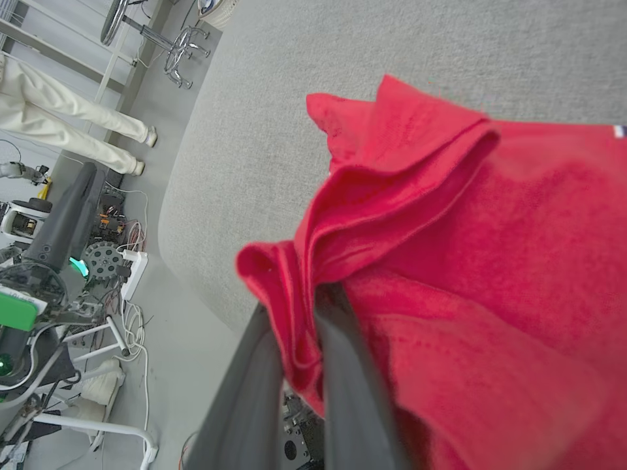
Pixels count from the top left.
How far does the camera sit from the spot at 562,107?

0.145 m

Estimate depth: the spot at 145,133.

2.032 m

How much further away from here is the spot at 517,66 than the spot at 624,64?

0.029 m

How far away from the viewer does the spot at 279,146 sit?

0.287 m

Checking: how far is the spot at 110,33 from my camera right now?

1.670 m

Tell me the distance from the viewpoint to the spot at 539,74.

0.154 m

